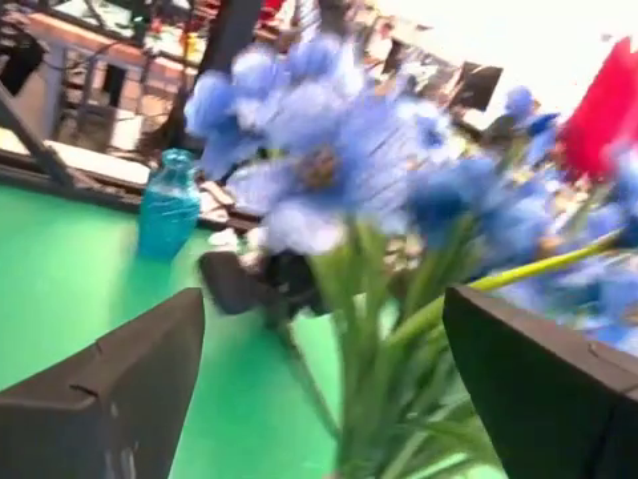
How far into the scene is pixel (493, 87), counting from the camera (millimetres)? 3694 millimetres
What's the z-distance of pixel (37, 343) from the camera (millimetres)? 351 millimetres
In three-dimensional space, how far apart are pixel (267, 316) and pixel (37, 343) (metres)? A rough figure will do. 0.24 metres
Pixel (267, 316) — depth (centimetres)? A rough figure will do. 50 centimetres
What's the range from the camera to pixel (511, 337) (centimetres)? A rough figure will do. 8 centimetres
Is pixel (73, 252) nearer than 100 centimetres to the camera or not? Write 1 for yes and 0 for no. 1
